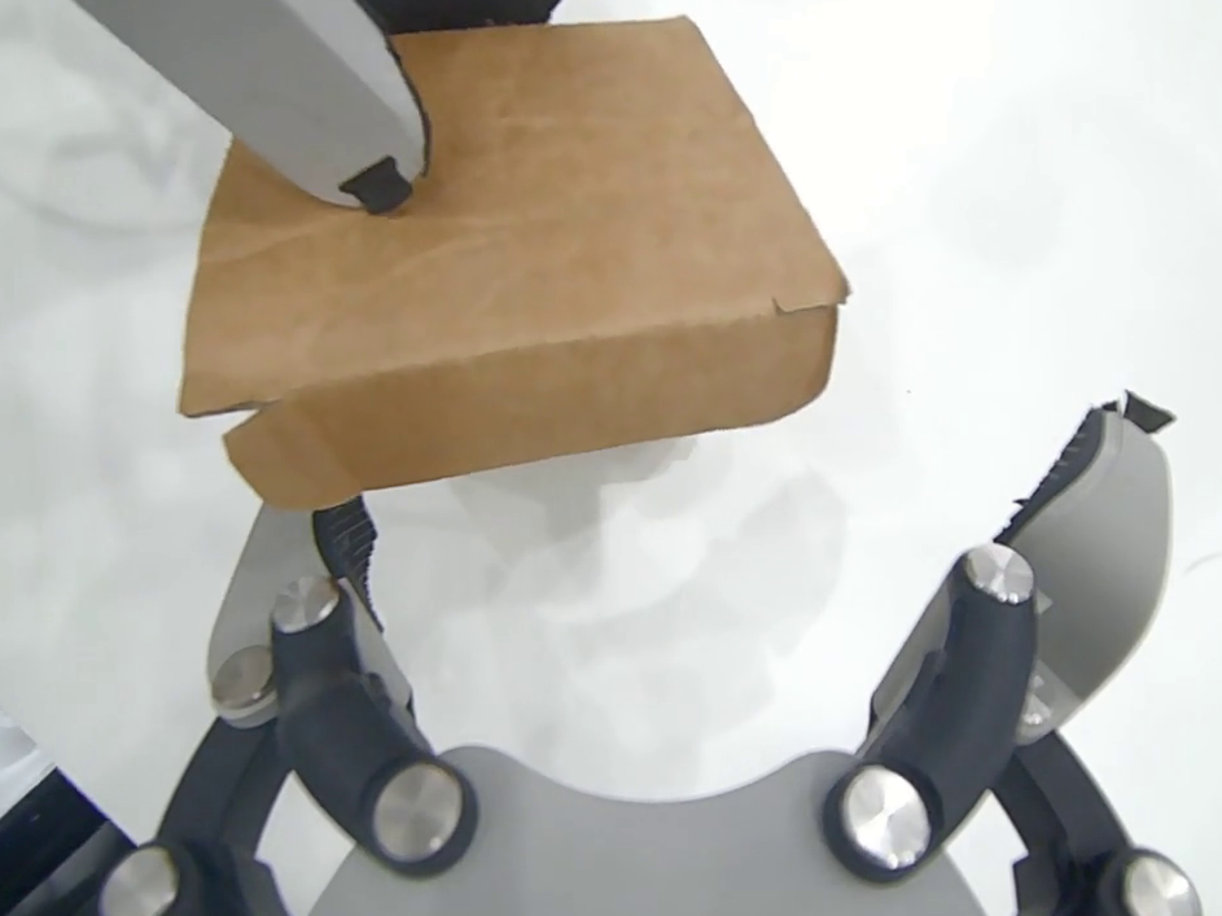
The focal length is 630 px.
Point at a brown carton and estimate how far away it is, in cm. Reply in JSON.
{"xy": [603, 263], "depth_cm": 8.4}
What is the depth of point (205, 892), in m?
0.06
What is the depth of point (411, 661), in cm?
18.2
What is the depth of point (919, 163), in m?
0.22
